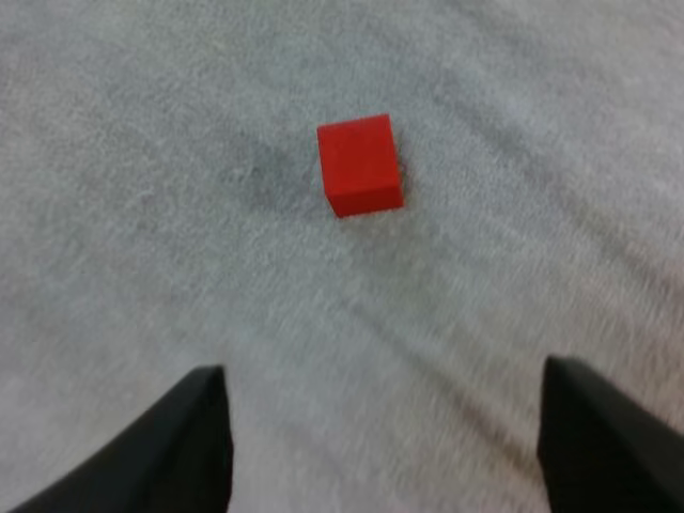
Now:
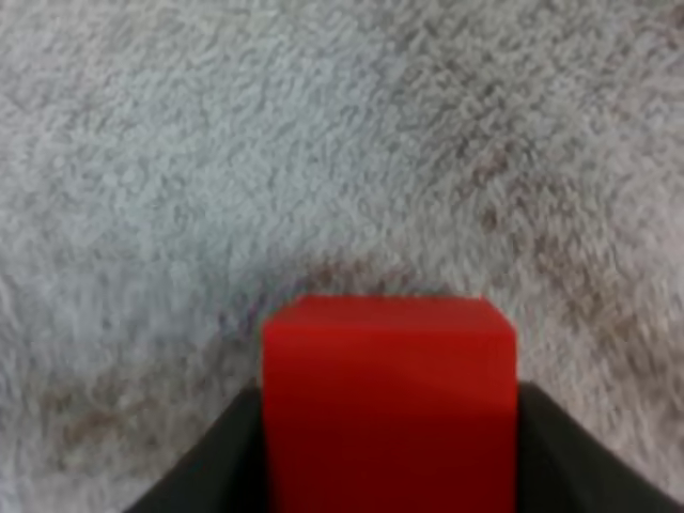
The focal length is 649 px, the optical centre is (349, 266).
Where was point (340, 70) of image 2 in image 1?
[372, 61]
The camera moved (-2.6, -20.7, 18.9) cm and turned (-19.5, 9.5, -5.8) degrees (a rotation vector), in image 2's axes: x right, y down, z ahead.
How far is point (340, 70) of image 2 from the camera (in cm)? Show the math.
Same point in image 1: (372, 61)
Lens distortion: small
Corrected for the turn = (372, 61) rotated by (19.5, -9.5, 5.8) degrees = (295, -227)
Disparity in y = -227 - 70 = -297 px
Pixels from centre = -227 - 266 = -493 px
Depth = (focal length * move down - pixels from centre * move ahead) / disparity = (649 * (-20.7) - (-493) * 18.9) / (-297) = (-13434.3 - (-9317.7)) / (-297) = -4116.6 / (-297) = 13.9 cm
